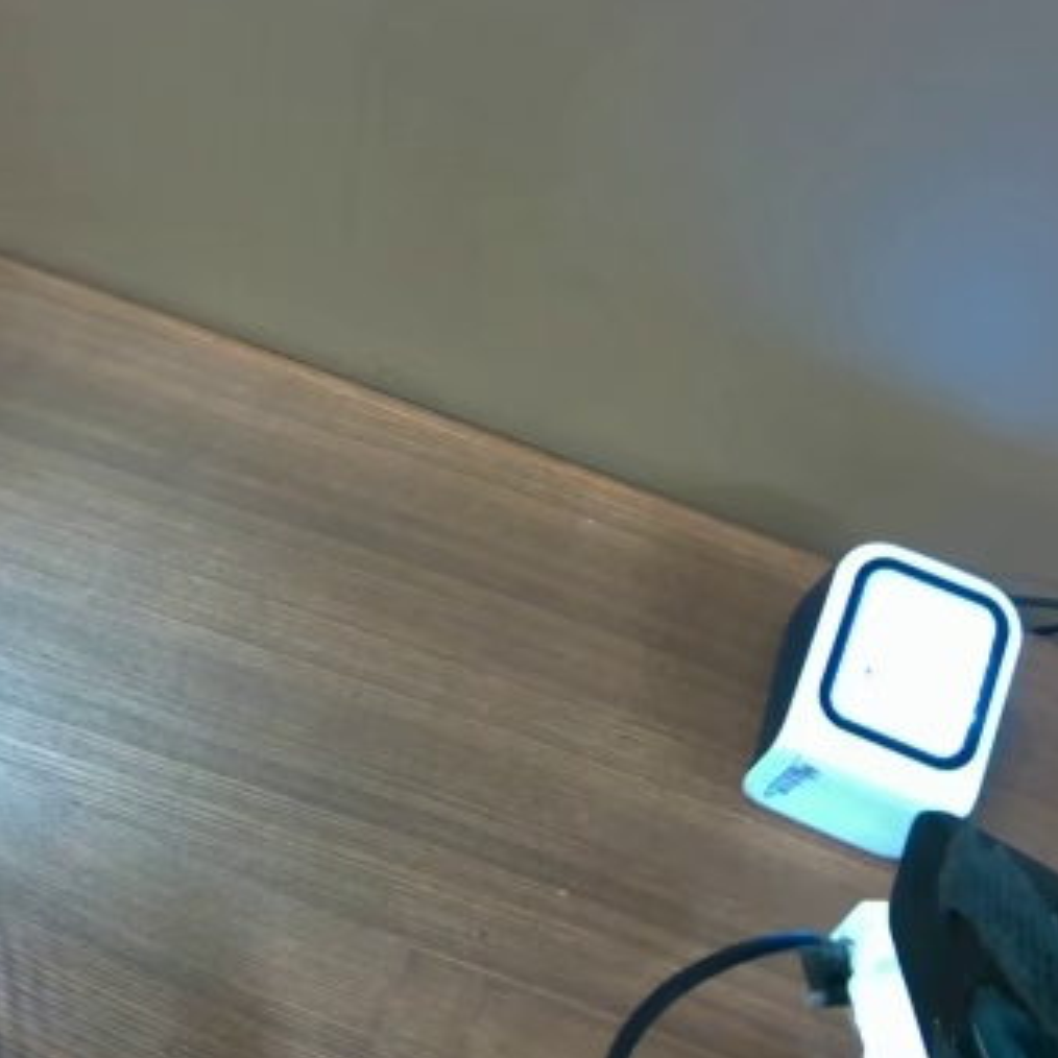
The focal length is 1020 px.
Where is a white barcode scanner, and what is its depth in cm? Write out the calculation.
Location: (899, 652)
Opposite edges: (845, 839), (927, 559)
Size in the image = √((927 − 845)² + (839 − 559)²) = 292 px
True size ≈ 13.8 cm
Distance from the camera = focal length × true size / size in the image = 1020 × 13.8 / 292 = 48.2 cm
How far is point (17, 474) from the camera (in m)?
0.556
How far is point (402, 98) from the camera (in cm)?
45.3
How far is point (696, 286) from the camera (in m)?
0.475
